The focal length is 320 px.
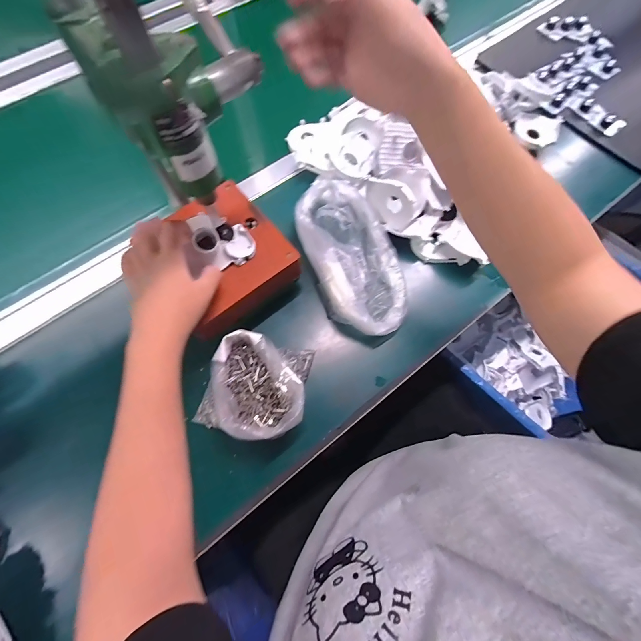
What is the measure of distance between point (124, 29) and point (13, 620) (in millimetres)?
499

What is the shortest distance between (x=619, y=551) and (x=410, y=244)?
1.243ft

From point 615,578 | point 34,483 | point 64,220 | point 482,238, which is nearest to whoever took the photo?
point 615,578

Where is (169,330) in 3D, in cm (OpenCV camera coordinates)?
(-13.9, 0.9, 29.2)

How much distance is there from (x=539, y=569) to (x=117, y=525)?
273 mm

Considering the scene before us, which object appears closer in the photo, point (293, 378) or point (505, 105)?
point (293, 378)

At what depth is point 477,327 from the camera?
65.8cm

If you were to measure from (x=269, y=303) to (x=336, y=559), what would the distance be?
0.303 meters

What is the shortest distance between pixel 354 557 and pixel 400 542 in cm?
3.8

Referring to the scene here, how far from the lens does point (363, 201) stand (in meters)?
0.447

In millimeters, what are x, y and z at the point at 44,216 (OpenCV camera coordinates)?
(-1305, -493, 1497)

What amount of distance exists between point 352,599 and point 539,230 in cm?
32.6

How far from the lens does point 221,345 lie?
1.153 feet

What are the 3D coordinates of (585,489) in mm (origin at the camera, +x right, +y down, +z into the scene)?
(163, 104, 195)

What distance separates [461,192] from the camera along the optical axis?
0.955 feet

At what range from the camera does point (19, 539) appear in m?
0.347

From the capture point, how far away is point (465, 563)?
21.3 centimetres

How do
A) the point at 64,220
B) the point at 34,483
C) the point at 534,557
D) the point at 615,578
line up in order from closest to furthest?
1. the point at 615,578
2. the point at 534,557
3. the point at 34,483
4. the point at 64,220

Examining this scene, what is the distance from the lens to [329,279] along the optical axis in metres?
0.398

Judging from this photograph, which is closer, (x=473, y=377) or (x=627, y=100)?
(x=473, y=377)

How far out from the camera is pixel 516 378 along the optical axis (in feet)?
2.359

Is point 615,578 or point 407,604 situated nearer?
point 615,578

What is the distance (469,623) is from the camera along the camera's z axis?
0.179m
